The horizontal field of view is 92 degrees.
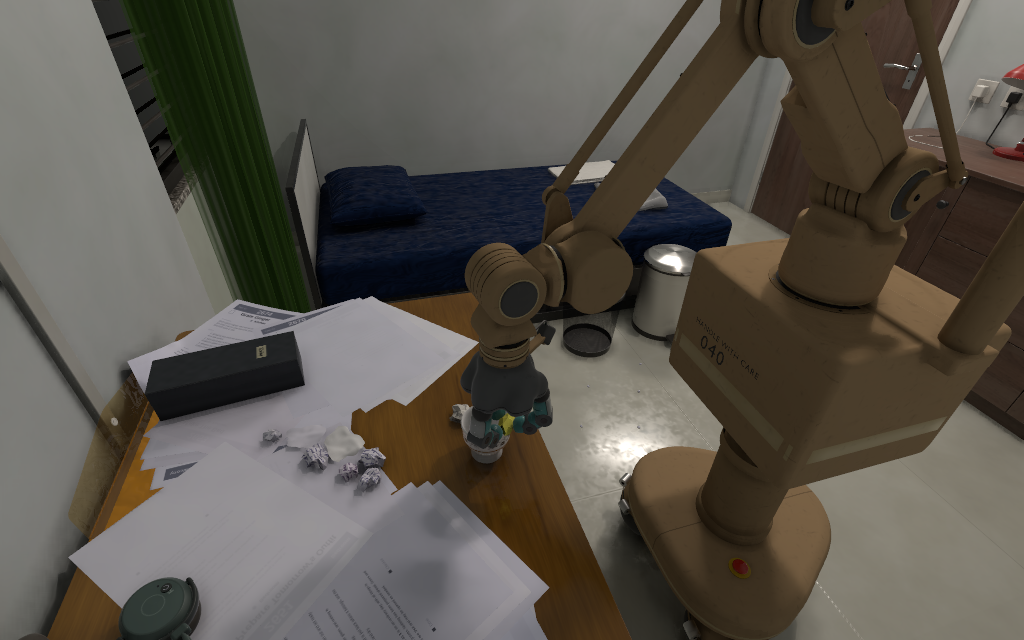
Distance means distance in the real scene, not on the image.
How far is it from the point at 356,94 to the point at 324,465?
2.388 m

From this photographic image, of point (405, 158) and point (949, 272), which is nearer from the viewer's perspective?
point (949, 272)

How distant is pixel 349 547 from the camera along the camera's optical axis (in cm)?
61.7

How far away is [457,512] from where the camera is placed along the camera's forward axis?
66.2 centimetres

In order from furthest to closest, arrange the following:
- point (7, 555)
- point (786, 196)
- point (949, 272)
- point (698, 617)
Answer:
point (786, 196), point (949, 272), point (698, 617), point (7, 555)

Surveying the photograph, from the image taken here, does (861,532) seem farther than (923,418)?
Yes

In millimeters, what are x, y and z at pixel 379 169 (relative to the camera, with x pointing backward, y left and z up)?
(-2427, 652, 741)

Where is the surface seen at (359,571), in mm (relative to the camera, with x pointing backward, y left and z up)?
(-593, 183, -302)

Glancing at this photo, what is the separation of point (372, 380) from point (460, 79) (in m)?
2.293

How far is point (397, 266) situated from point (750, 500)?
148.7 cm

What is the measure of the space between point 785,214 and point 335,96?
2786mm

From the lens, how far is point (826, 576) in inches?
53.57

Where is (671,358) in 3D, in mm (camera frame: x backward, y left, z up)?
(-1078, -348, -84)

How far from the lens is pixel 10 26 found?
2.189 ft

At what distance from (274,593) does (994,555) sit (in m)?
1.904

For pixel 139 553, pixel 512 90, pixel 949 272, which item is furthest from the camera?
pixel 512 90

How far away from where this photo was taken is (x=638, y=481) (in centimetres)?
129.9

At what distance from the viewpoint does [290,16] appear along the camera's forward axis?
2317 millimetres

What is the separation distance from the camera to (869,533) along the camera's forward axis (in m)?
1.470

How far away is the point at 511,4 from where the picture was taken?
2.547 metres

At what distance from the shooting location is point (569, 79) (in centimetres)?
284.0

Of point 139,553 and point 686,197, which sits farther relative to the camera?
point 686,197

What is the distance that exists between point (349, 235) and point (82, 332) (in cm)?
147.6
